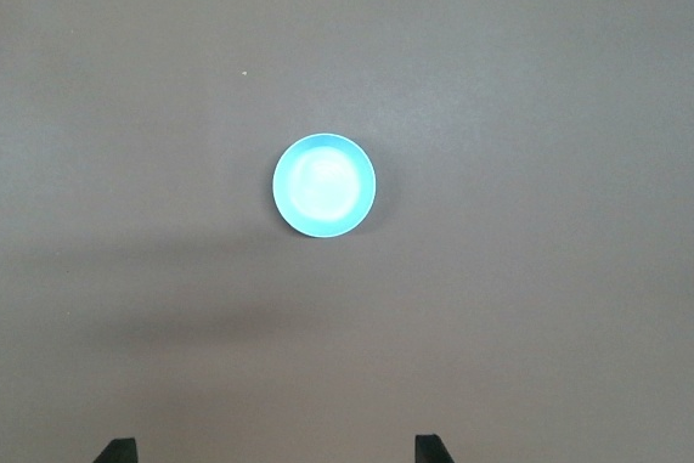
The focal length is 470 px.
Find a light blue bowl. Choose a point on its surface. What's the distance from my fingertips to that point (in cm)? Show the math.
Where the fingertips would meet: at (277, 444), depth ≈ 16.4 cm
Light blue bowl: at (325, 174), depth ≈ 57.8 cm
Forward = object depth - fingertip depth = 57.8 - 16.4 = 41.4 cm
Right of the fingertips ≈ 3.2 cm
Down from the fingertips ≈ -18.1 cm
Straight-line distance = sqrt(forward^2 + right^2 + down^2) = sqrt(41.4^2 + 3.2^2 + (-18.1)^2) = 45.3 cm
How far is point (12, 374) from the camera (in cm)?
65.9
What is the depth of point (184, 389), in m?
0.655
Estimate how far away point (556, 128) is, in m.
0.565
